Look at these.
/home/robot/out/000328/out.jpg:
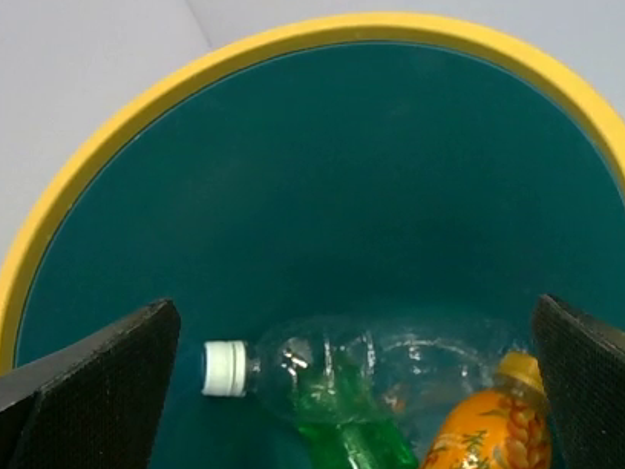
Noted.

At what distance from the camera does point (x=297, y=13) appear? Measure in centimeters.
About 51.9 cm
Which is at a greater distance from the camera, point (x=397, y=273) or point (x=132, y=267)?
Point (x=397, y=273)
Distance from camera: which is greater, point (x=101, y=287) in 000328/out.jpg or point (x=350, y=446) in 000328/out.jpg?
Point (x=350, y=446) in 000328/out.jpg
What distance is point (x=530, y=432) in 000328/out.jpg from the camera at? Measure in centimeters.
About 29.5 cm
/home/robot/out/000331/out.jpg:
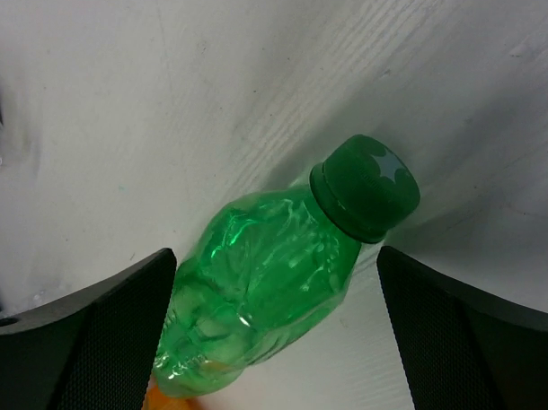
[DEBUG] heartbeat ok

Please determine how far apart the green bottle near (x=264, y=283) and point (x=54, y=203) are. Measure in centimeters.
About 20.4 cm
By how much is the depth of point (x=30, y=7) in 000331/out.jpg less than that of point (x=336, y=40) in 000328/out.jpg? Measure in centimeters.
8.7 cm
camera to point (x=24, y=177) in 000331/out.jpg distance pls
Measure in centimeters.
About 25.8 cm
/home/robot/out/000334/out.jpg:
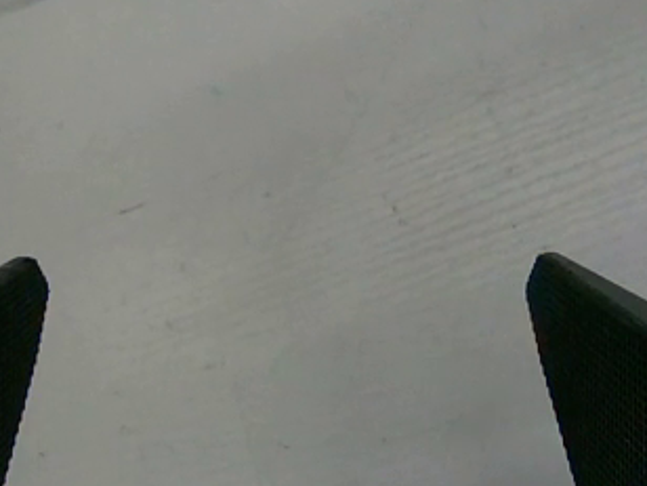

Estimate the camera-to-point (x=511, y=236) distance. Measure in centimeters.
About 26.3 cm
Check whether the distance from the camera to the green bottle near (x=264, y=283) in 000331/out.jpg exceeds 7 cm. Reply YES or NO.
YES
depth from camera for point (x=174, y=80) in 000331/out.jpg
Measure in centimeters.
About 16.4 cm
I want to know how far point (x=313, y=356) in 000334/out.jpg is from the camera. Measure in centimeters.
About 27.8 cm
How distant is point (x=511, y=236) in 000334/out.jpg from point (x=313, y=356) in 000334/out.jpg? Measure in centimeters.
About 7.5 cm
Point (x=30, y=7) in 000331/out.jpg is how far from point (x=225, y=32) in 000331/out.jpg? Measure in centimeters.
About 11.8 cm
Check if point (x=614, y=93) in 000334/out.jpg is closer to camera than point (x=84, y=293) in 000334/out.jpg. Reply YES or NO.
YES
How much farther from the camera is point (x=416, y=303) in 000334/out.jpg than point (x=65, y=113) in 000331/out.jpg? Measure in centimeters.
6.2 cm
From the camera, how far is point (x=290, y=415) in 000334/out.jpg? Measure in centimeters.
About 27.9 cm
